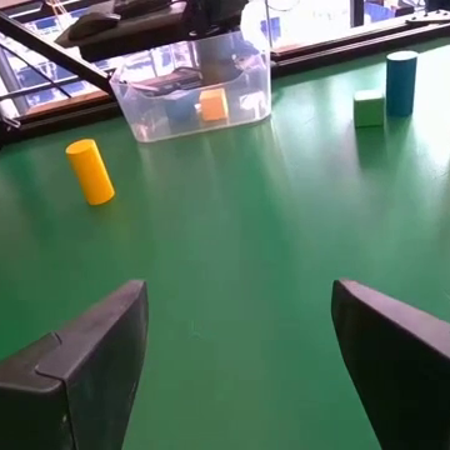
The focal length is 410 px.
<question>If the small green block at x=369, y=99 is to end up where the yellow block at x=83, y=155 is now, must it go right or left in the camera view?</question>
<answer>left</answer>
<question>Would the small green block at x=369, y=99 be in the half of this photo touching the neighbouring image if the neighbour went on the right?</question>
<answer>yes</answer>
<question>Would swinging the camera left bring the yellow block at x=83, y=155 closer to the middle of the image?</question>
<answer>yes</answer>
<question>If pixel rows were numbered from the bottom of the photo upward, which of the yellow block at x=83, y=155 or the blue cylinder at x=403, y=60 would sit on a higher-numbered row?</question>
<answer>the blue cylinder</answer>
